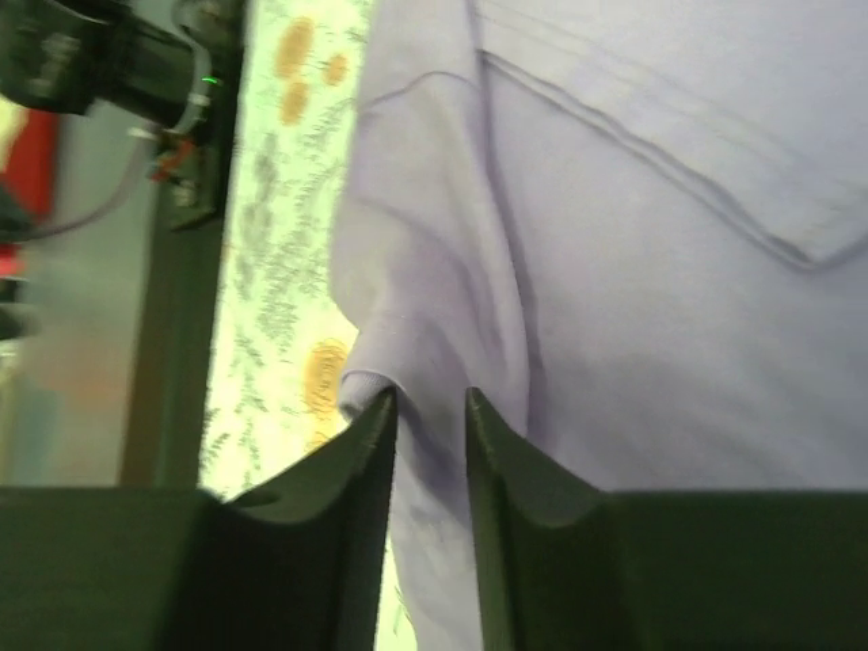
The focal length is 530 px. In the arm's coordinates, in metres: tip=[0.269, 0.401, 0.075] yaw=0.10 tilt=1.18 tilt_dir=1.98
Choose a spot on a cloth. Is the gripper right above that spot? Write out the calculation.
Cloth: at (601, 223)
Where the gripper would land: (519, 410)
Offset right in the image ~ 0.034 m
Offset up in the image ~ 0.062 m
Image right, in the arm's axes = (cos(yaw), sin(yaw)) = (cos(0.10), sin(0.10)) = (0.995, 0.100)
Image up, in the arm's axes = (-sin(yaw), cos(yaw)) = (-0.100, 0.995)
Move = offset right * image right + offset up * image up = 0.034 * (0.995, 0.100) + 0.062 * (-0.100, 0.995) = (0.028, 0.065) m
New position = tip + move = (0.269, 0.401) + (0.028, 0.065) = (0.297, 0.466) m
Length of the move = sqrt(0.028**2 + 0.065**2) = 0.071 m
Lined up (within 0.02 m)? 0.071 >= 0.02, so no
